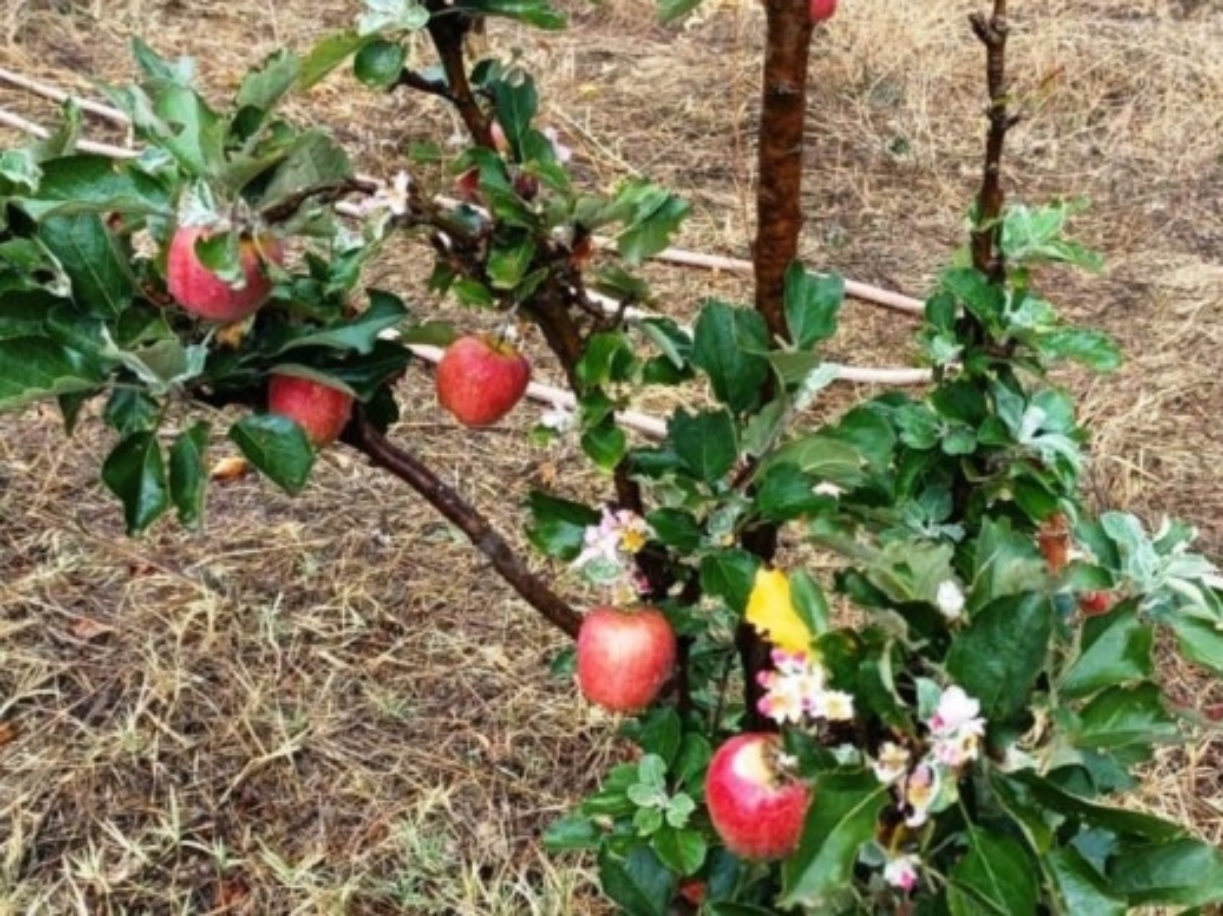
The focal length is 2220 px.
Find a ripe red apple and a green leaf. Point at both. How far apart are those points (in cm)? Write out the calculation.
Ripe red apple: pixel (754, 799), depth ≈ 130.0 cm
Green leaf: pixel (93, 190), depth ≈ 139.4 cm
Gap across the image ≈ 55.1 cm
Depth gap = 139.4 - 130.0 = 9.4 cm
Total distance = √(gap across the image² + depth gap²) = √(55.1² + 9.4²) = 55.9 cm
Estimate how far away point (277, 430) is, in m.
1.438
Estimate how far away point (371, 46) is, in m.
1.437
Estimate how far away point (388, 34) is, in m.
1.424
